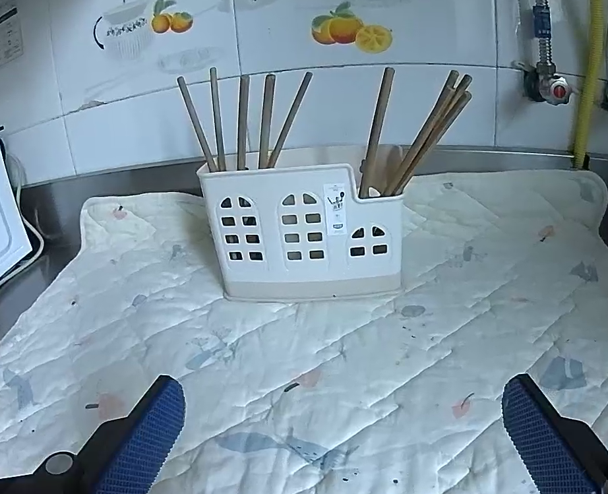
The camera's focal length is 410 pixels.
the spot at pixel (210, 425) depth: 284 mm
nearer the camera, the spot at pixel (395, 0) or the spot at pixel (550, 489): The spot at pixel (550, 489)
the spot at pixel (111, 318) z-depth: 425 mm
camera proximity the spot at pixel (263, 483) vs the spot at pixel (9, 176): The spot at pixel (263, 483)
measured depth of the spot at pixel (220, 453): 260 mm
